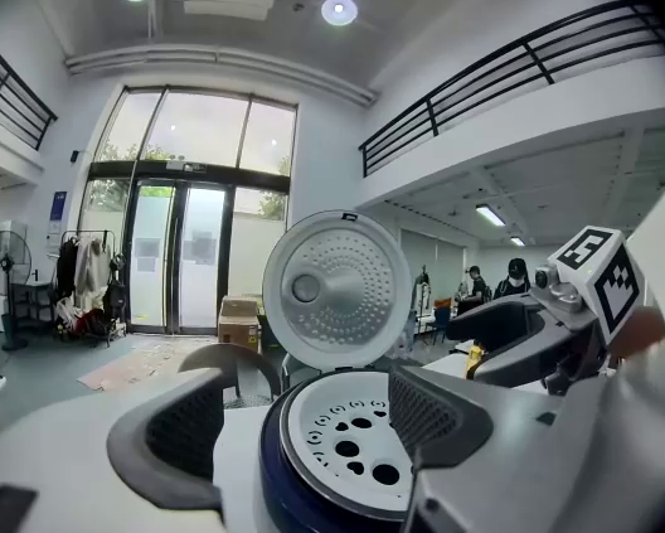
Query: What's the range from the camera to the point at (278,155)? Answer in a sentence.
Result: Seen from the camera, the point at (278,155) lies at a depth of 365.0 centimetres.
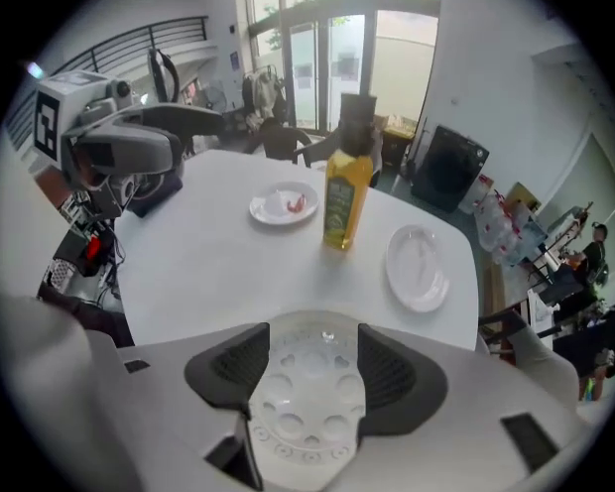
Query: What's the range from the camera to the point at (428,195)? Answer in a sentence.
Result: Seen from the camera, the point at (428,195) lies at a depth of 164.7 centimetres.
